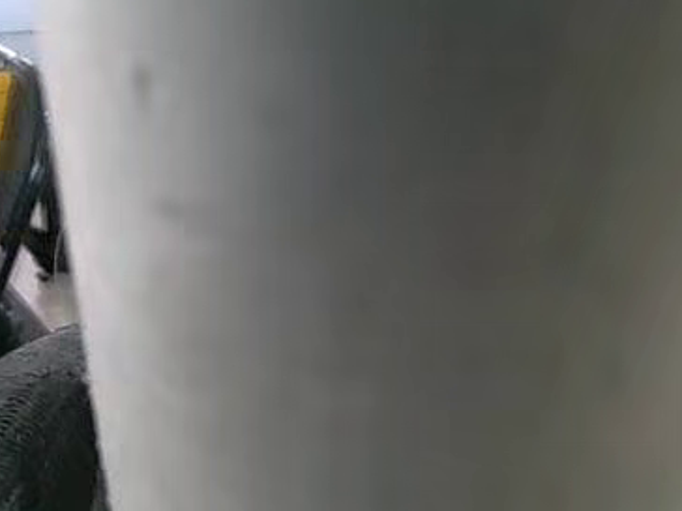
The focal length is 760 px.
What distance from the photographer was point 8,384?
0.071 metres

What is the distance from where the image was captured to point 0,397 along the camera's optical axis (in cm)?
6.9

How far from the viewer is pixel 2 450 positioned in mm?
65

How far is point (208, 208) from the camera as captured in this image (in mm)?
50

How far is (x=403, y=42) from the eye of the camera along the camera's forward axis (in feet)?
0.148

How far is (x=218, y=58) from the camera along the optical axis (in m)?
0.046

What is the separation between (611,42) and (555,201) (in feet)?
0.034

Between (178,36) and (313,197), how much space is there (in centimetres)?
1.3

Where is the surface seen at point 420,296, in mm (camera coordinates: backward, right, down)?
(-51, 5, 3)

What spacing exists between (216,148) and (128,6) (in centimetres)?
1.0

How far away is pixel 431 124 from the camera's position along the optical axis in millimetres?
47

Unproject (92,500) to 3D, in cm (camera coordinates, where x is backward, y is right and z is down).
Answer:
(-7.2, -2.4, 2.4)

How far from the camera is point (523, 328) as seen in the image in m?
0.054

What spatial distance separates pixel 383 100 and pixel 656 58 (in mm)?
18

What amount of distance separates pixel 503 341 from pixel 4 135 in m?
1.046

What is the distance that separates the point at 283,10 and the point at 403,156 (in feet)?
0.037

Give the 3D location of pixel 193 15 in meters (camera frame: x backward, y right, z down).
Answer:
(-0.046, -0.009, -0.014)

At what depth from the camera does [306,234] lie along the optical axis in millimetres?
49
